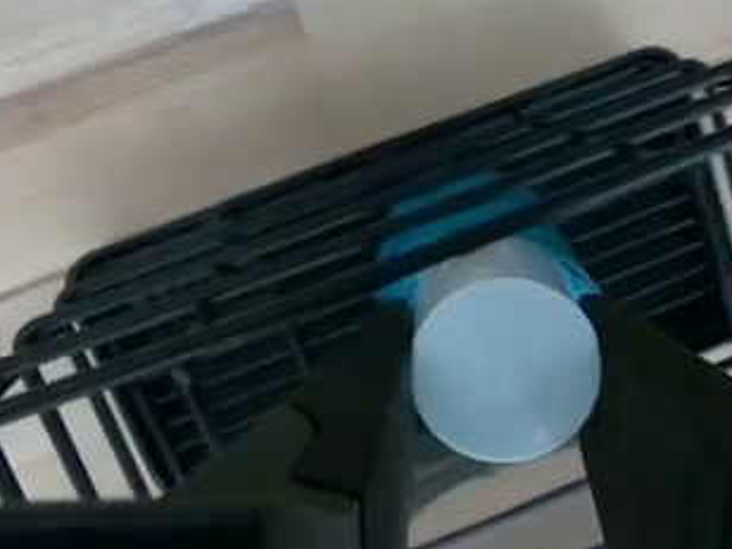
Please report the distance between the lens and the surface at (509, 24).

0.193 m

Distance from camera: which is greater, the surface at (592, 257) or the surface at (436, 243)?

the surface at (592, 257)

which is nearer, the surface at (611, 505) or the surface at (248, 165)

the surface at (611, 505)

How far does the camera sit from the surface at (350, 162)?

0.196 m

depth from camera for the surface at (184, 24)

0.187 m

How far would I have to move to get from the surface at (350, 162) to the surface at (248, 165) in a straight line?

0.026 m

